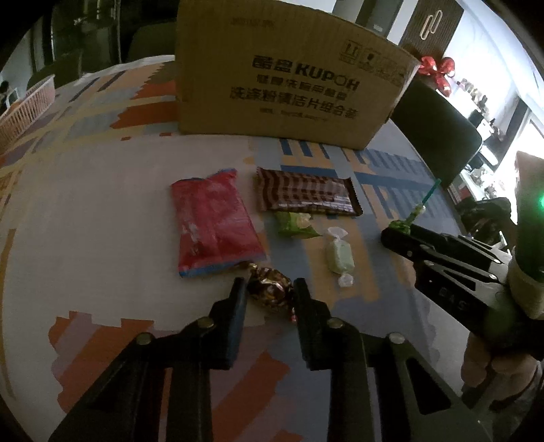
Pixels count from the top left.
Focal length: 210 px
Input: Give me the range from the camera to the gold-brown foil candy at (270, 292).
Output: approximately 11.9 cm
Input: Find the difference in distance from the camera, the point at (419, 98) versus the small green packet at (294, 226).
Output: approximately 34.9 cm
Input: So how far away from us is the point at (386, 310) in this picture?
Output: approximately 14.4 cm
Input: What's the 3D distance the point at (186, 207) to the gold-brown foil candy at (270, 292)?
Output: approximately 8.0 cm
Input: Where along the depth axis is the pale green candy at (339, 260), counting from the camera?
Output: approximately 14.5 cm
Input: What's the depth of the point at (211, 205) in this frame?
Output: approximately 14.1 cm
Input: The point at (238, 258) is less than 21 cm from camera, true? (yes/no)
Output: yes
Input: Which is more close to camera, the point at (186, 207) or the point at (433, 169)?
Output: the point at (186, 207)
